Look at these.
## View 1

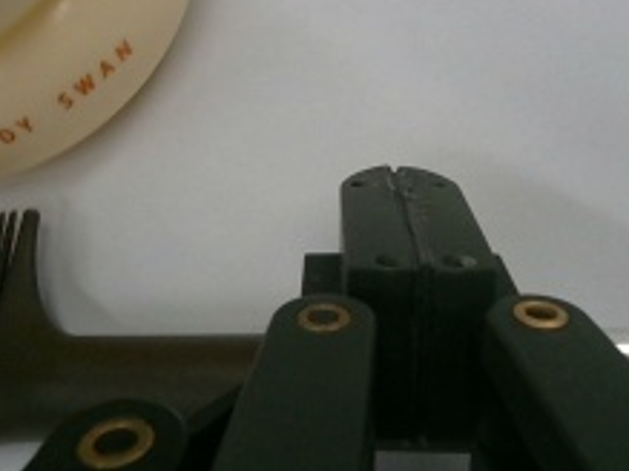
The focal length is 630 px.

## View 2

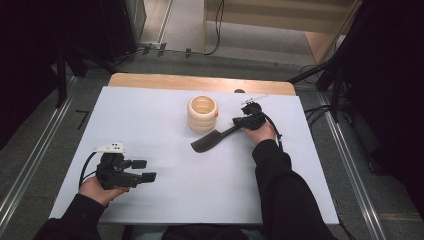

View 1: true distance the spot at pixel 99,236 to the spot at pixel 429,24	84 millimeters
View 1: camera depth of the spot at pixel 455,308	78 millimeters
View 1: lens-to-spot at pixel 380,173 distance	109 millimeters
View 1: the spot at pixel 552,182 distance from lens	117 millimeters
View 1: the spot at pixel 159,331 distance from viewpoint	124 millimeters
